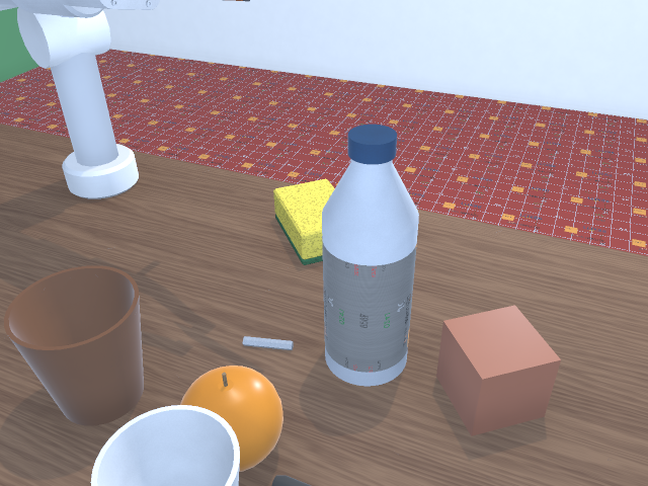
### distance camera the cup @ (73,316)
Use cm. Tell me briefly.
It's about 44.3 cm away.

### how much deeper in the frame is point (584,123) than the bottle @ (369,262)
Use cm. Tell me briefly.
Approximately 228.2 cm.

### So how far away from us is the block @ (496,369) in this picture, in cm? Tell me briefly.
The depth is 38.6 cm.

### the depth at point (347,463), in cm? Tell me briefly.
It's about 39.7 cm away.

